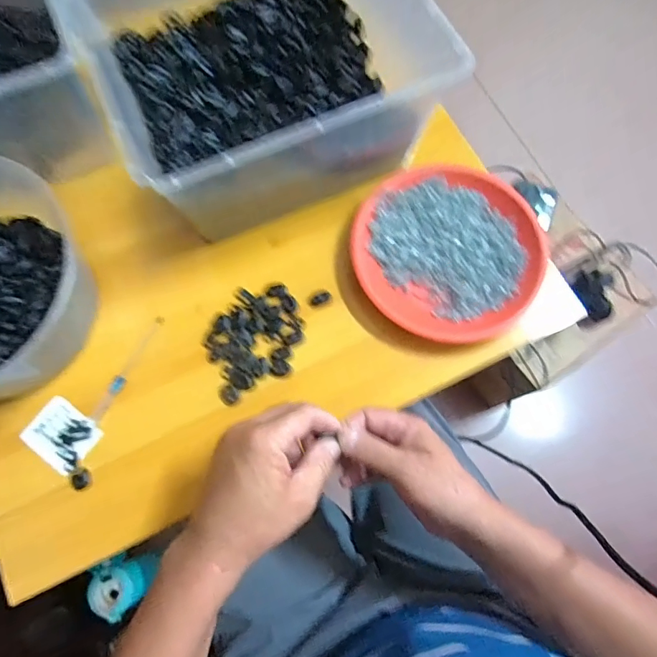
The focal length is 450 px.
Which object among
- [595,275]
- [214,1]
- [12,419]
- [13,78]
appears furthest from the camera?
[595,275]

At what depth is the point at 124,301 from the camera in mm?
467

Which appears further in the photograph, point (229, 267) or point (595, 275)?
point (595, 275)

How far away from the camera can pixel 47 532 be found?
1.285 ft

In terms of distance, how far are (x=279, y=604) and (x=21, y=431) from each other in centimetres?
30.1

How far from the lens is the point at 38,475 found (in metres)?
0.409

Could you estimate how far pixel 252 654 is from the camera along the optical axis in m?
0.435

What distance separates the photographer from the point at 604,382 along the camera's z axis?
114.5cm

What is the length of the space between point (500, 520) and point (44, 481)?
39.2cm

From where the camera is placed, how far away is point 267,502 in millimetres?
302

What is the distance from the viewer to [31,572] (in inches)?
14.93

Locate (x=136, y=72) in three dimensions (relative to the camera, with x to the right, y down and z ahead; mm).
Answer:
(-210, -280, 492)

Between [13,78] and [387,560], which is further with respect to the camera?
[387,560]

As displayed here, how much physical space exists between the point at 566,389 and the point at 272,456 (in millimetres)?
1135

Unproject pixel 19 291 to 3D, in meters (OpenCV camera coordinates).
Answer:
(-0.296, -0.035, 0.429)

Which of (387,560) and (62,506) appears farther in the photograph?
(387,560)

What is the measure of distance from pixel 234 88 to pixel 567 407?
45.05 inches

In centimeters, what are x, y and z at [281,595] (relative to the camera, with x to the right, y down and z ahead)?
(-4.8, 27.2, 45.7)

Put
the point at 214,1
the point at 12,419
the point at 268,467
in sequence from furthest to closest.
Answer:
the point at 214,1 → the point at 12,419 → the point at 268,467

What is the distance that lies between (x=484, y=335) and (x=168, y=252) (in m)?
0.338

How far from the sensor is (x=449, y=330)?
448mm

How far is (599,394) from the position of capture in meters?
1.160

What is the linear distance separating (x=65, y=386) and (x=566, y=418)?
1.218 m
